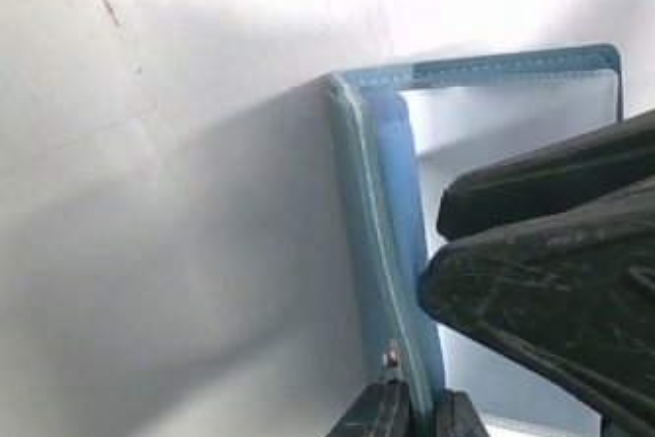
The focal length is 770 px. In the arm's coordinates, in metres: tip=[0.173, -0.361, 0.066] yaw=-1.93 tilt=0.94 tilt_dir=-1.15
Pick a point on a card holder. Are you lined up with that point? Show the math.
Card holder: pixel (443, 119)
Spot straight below the gripper: (260, 326)
Gap right in the image ≈ 0.050 m
Gap up in the image ≈ 0.049 m
Image right, in the arm's axes = (cos(yaw), sin(yaw)) = (cos(-1.93), sin(-1.93)) = (-0.352, -0.936)
Image up, in the arm's axes = (-sin(yaw), cos(yaw)) = (0.936, -0.352)
Move = gap right · image right + gap up · image up = 0.050 · (-0.352, -0.936) + 0.049 · (0.936, -0.352) = (0.028, -0.064) m
New position = tip + move = (0.173, -0.361) + (0.028, -0.064) = (0.201, -0.425) m
Length of the move = √(0.028² + (-0.064)²) = 0.070 m
Lined up (within 0.02 m)? 0.070 ≥ 0.02, so no
